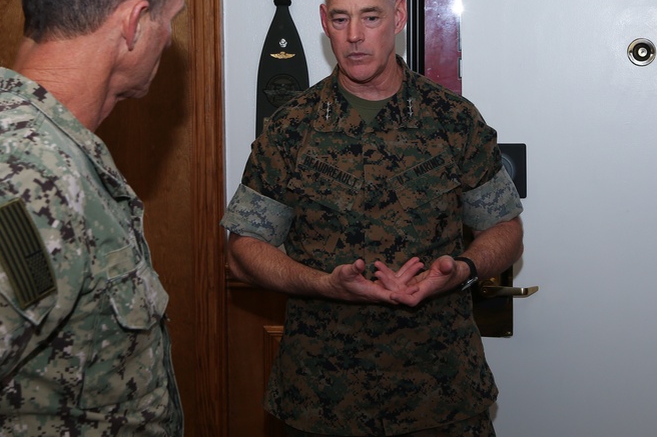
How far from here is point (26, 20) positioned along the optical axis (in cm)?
100

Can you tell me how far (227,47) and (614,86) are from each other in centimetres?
103

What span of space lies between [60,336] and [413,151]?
1.10 metres

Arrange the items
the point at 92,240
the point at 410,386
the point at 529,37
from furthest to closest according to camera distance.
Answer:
the point at 529,37 > the point at 410,386 > the point at 92,240

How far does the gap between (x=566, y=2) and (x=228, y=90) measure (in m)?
0.92

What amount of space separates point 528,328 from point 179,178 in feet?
3.55

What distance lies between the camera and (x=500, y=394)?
2253 mm

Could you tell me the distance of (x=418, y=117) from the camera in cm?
188

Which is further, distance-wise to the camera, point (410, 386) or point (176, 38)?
point (176, 38)

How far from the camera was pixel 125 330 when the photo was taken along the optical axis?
3.15ft

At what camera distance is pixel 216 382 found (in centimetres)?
232

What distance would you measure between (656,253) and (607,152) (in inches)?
11.5

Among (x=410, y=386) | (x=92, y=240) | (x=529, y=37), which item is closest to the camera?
(x=92, y=240)

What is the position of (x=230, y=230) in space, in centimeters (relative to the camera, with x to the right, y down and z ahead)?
(-23, 3, 191)

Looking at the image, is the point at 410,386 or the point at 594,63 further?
the point at 594,63

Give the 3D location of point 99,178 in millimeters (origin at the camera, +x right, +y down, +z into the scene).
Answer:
(-279, -49, 983)

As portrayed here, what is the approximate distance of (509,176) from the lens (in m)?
2.09

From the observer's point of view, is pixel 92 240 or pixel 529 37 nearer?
pixel 92 240

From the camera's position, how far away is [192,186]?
2.26 m

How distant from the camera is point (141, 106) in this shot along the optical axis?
7.86 feet

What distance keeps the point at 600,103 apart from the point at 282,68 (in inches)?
32.8

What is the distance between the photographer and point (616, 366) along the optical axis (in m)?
2.23

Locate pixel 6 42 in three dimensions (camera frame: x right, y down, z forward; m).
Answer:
(-0.96, -0.53, 2.39)
